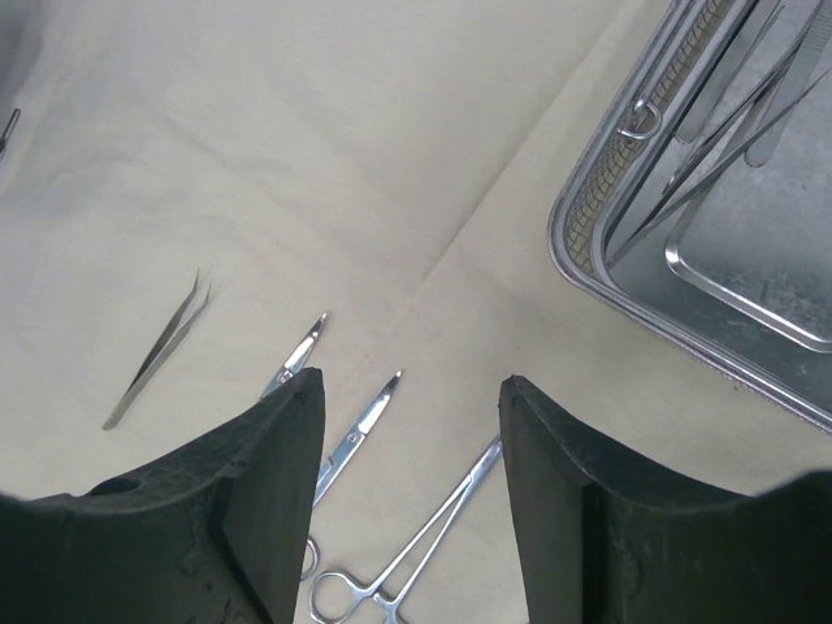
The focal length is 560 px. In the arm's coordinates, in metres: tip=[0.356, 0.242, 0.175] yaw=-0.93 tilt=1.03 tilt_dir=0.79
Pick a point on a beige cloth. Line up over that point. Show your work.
Beige cloth: at (315, 148)
Spot straight below the gripper: (481, 392)
Error right in the picture ≈ -0.097 m
Error up in the picture ≈ 0.143 m
Picture right, in the arm's axes = (cos(yaw), sin(yaw)) = (cos(-0.93), sin(-0.93)) = (0.598, -0.802)
Picture up, in the arm's axes = (-sin(yaw), cos(yaw)) = (0.802, 0.598)
Move = error right × picture right + error up × picture up = -0.097 × (0.598, -0.802) + 0.143 × (0.802, 0.598) = (0.057, 0.163) m
New position = tip + move = (0.356, 0.242) + (0.057, 0.163) = (0.413, 0.405) m
Length of the move = √(0.057² + 0.163²) = 0.173 m
Lined up before moving (within 0.02 m)? 0.173 ≥ 0.02, so no
